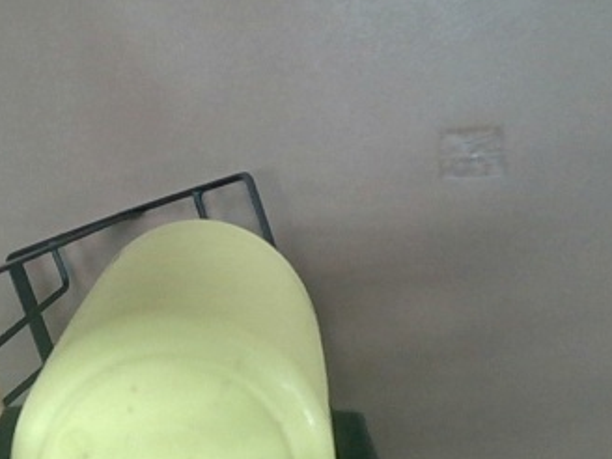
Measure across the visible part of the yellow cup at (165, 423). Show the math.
Physical size ≈ 5.3 cm
Endpoints: (19, 423), (329, 423)
Apparent size = 329 - 19 = 310 px
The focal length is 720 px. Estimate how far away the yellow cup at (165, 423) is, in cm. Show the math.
Depth = focal length · physical size / apparent size = 720 · 5.3 / 310 = 12.3 cm
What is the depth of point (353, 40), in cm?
33.5
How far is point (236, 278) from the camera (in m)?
0.158
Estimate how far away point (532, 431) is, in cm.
33.6
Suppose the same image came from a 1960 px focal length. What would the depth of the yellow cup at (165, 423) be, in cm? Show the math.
Depth = focal length · physical size / apparent size = 1960 · 5.3 / 310 = 33.5 cm
